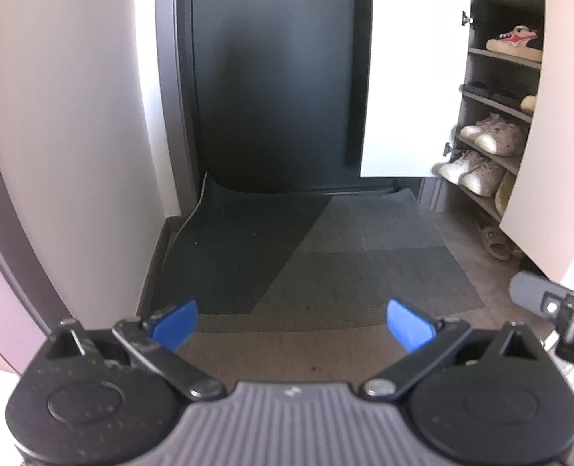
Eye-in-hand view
If I'm looking through this camera, how far away is the spot at (395, 374), in cm? A rough figure will do. Answer: approximately 6 cm
If I'm looking through this camera, how far away is the spot at (232, 167), in cm? A rough figure will do. Answer: approximately 121 cm
If I'm looking through this camera, how far away is the spot at (230, 330), in cm? A rough figure will do. Answer: approximately 75 cm
If I'm looking through this camera, how far away is the spot at (231, 262), in cm? A rough figure will do. Answer: approximately 96 cm
If I'm looking through this camera, how far away is the spot at (364, 269), in cm? A rough figure will do. Answer: approximately 93 cm
